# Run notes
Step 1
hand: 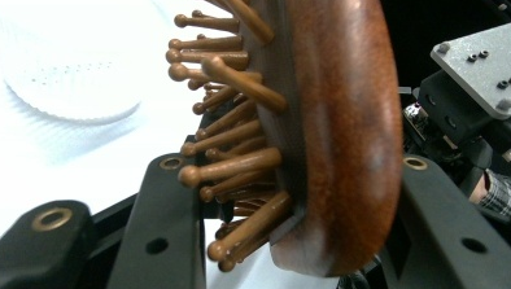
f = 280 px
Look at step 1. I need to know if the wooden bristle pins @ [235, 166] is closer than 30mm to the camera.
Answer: No.
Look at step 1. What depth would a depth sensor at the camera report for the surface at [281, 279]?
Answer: The picture puts the surface at [281, 279] at a depth of 279mm.
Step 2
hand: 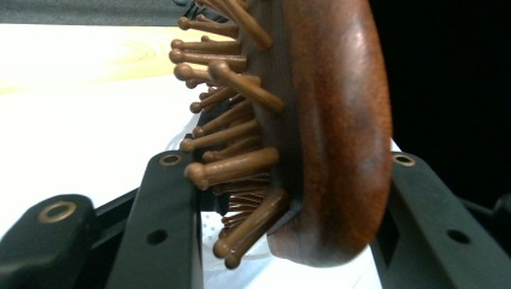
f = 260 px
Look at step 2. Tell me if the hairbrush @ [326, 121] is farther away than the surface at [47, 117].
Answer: No.
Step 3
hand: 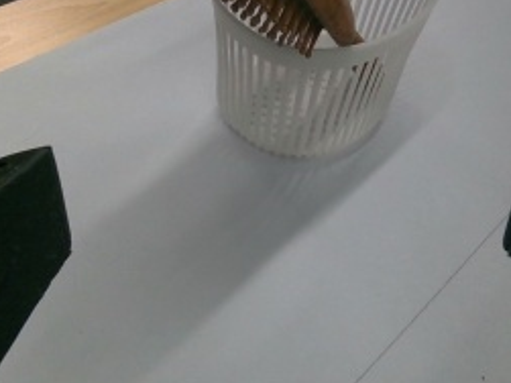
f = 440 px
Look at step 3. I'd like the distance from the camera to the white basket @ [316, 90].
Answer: The camera sees the white basket @ [316, 90] at a depth of 225mm.
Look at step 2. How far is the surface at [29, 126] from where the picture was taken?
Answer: The surface at [29, 126] sits 201mm from the camera.
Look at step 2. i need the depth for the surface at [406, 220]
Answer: The z-distance from the camera to the surface at [406, 220] is 63mm.
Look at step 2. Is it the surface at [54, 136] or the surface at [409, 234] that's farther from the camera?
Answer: Between the surface at [54, 136] and the surface at [409, 234], the greater distance from the camera belongs to the surface at [54, 136].
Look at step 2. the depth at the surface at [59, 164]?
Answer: The estimated depth of the surface at [59, 164] from the camera is 198mm.
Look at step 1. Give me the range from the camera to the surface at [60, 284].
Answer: Looking through the camera, the surface at [60, 284] is about 52mm away.
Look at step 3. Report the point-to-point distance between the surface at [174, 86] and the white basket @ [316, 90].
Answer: distance from the surface at [174, 86] to the white basket @ [316, 90] is roughly 127mm
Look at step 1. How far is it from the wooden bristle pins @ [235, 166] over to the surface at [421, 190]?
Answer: The Euclidean distance from the wooden bristle pins @ [235, 166] to the surface at [421, 190] measures 47mm.
